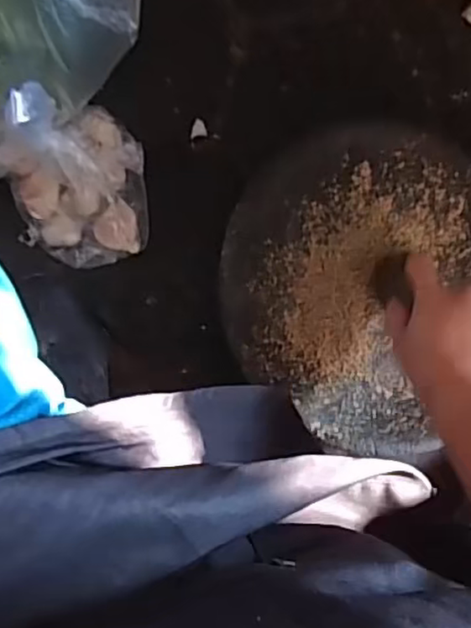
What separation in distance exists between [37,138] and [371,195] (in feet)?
0.940

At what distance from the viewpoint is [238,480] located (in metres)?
0.318

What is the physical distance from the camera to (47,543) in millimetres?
261

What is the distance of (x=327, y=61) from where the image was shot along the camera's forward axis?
0.673 metres

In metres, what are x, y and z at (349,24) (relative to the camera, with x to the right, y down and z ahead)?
(0.115, -0.277, 0.684)

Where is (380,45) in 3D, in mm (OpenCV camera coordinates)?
(145, -257, 677)

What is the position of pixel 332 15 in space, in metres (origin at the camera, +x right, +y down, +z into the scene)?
(0.097, -0.286, 0.687)

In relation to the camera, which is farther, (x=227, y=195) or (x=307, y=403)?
(x=227, y=195)

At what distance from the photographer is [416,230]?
620mm

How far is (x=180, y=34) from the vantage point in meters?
0.661

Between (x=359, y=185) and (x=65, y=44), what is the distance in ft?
0.872

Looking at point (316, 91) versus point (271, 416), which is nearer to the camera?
point (271, 416)

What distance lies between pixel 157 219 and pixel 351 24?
10.74 inches

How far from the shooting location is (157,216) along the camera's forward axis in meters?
0.639

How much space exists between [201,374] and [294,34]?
0.342 m

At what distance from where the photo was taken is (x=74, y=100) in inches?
21.65

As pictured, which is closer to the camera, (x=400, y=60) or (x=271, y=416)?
(x=271, y=416)

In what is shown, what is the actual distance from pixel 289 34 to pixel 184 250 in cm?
23.5

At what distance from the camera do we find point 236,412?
463 mm

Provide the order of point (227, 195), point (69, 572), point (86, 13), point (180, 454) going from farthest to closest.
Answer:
point (227, 195) → point (86, 13) → point (180, 454) → point (69, 572)

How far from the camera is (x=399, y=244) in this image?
619 mm

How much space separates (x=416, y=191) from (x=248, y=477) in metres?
0.391

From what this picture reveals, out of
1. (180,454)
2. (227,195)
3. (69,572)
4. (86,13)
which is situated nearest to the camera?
(69,572)
